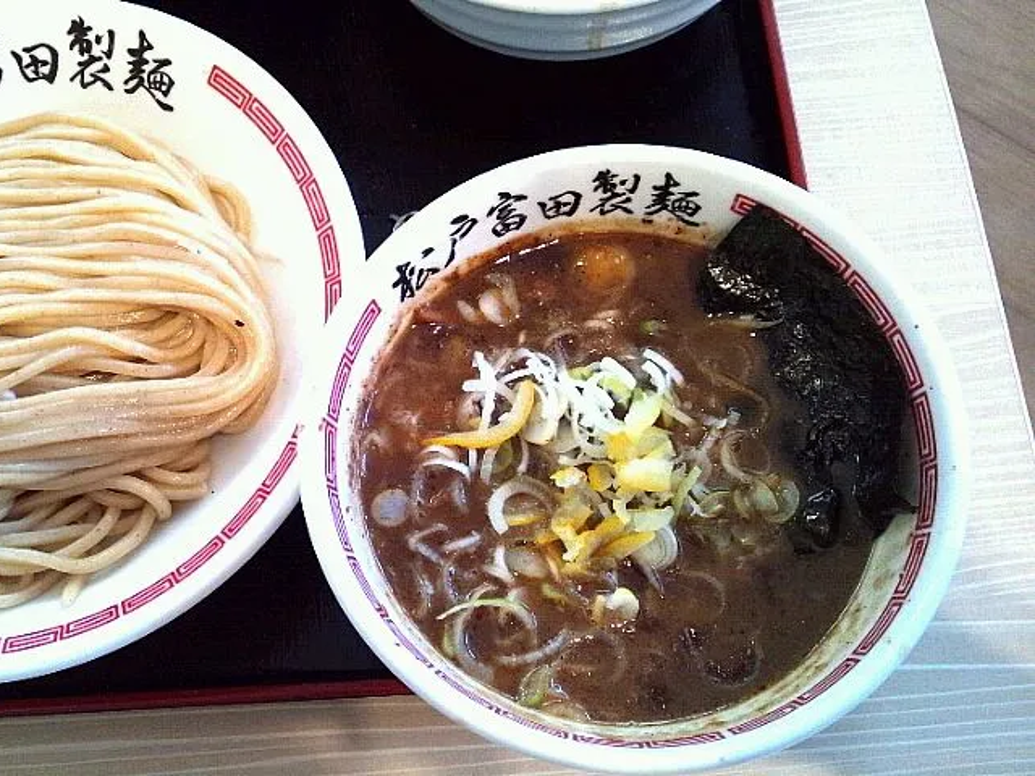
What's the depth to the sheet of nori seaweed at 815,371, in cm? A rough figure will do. Roughly 44cm from the viewpoint.
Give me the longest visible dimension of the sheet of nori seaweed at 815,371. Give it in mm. Probably 96mm.
